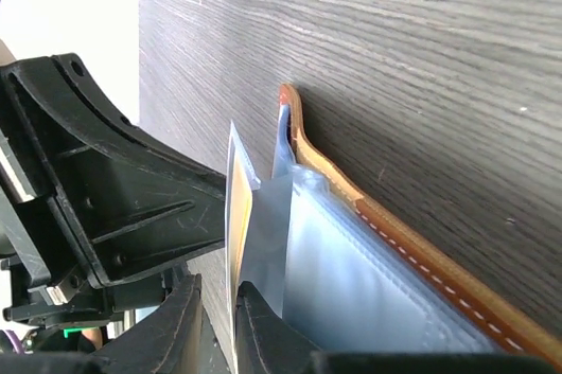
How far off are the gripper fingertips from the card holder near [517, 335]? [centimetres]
9.1 cm
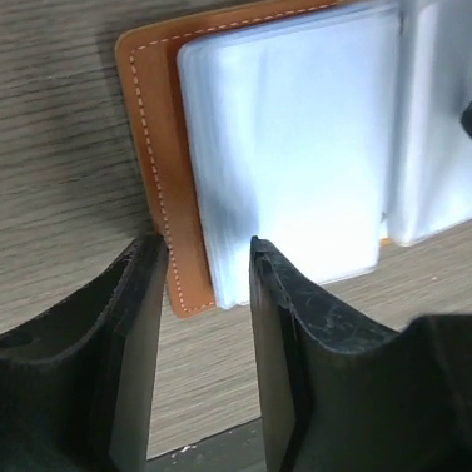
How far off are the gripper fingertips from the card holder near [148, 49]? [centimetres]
6.1 cm
